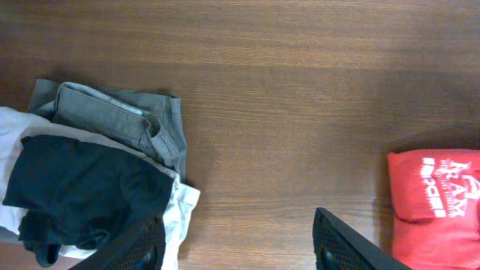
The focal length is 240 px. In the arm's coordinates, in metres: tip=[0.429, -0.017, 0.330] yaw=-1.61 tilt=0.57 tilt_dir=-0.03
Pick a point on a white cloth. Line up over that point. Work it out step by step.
White cloth: pixel (22, 124)
Spot straight below the gripper: (240, 175)
Error right in the picture ~ -0.296 m
Error up in the picture ~ 0.069 m
Picture right, in the arm's axes = (cos(yaw), sin(yaw)) = (cos(-1.61), sin(-1.61)) = (-0.039, -0.999)
Picture up, in the arm's axes = (-sin(yaw), cos(yaw)) = (0.999, -0.039)
Move = error right * picture right + error up * picture up = -0.296 * (-0.039, -0.999) + 0.069 * (0.999, -0.039) = (0.080, 0.293) m
Goal = tip + move = (0.429, -0.017) + (0.080, 0.293) = (0.509, 0.276) m
Distance to move = sqrt(0.080**2 + 0.293**2) = 0.304 m
Lined up before the move (within 0.02 m)? 0.304 >= 0.02, so no
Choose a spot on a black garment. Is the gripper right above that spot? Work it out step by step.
Black garment: pixel (88, 188)
Spot straight below the gripper: (240, 175)
Error right in the picture ~ -0.201 m
Error up in the picture ~ -0.015 m
Picture right, in the arm's axes = (cos(yaw), sin(yaw)) = (cos(-1.61), sin(-1.61)) = (-0.039, -0.999)
Picture up, in the arm's axes = (-sin(yaw), cos(yaw)) = (0.999, -0.039)
Move = error right * picture right + error up * picture up = -0.201 * (-0.039, -0.999) + (-0.015) * (0.999, -0.039) = (-0.007, 0.201) m
Goal = tip + move = (0.429, -0.017) + (-0.007, 0.201) = (0.422, 0.184) m
Distance to move = sqrt((-0.007)**2 + 0.201**2) = 0.201 m
Lined up (within 0.02 m)? 0.201 >= 0.02, so no
